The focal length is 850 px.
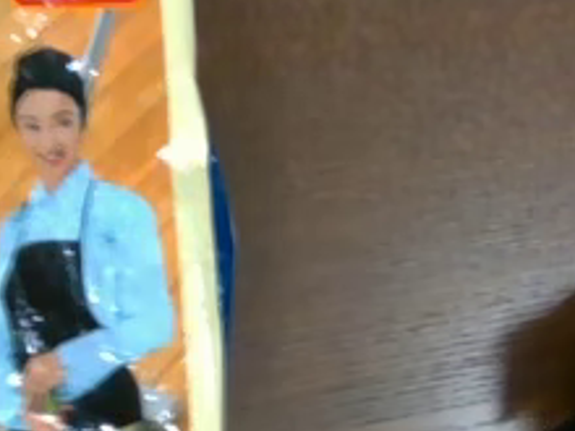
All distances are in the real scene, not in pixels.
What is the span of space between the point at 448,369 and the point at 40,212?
129mm

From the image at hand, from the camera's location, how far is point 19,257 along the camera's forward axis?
167mm

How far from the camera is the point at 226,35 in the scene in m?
0.211

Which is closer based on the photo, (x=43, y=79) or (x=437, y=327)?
(x=43, y=79)

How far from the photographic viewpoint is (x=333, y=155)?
0.224 metres

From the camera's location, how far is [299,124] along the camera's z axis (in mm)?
220

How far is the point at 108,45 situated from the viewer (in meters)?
0.167

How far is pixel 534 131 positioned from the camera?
242mm

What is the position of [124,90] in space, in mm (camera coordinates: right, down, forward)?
(-33, -25, 170)

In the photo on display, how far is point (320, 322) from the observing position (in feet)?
0.753

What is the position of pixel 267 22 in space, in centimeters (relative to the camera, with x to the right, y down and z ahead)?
(-0.5, -4.8, 21.4)

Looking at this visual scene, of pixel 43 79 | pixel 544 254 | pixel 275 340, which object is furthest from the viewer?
pixel 544 254

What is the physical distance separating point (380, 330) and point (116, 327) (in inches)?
3.31

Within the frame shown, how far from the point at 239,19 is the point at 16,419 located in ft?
0.356

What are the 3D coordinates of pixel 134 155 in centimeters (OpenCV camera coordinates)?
(-3.2, -1.2, 17.3)

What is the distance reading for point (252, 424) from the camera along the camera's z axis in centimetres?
22.7

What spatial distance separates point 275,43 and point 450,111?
0.052m

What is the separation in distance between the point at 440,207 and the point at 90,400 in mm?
109

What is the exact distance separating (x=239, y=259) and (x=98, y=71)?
71 millimetres

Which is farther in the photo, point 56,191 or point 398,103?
point 398,103

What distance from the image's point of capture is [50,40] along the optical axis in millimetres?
163

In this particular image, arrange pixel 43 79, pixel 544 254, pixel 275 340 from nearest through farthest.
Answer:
pixel 43 79 → pixel 275 340 → pixel 544 254
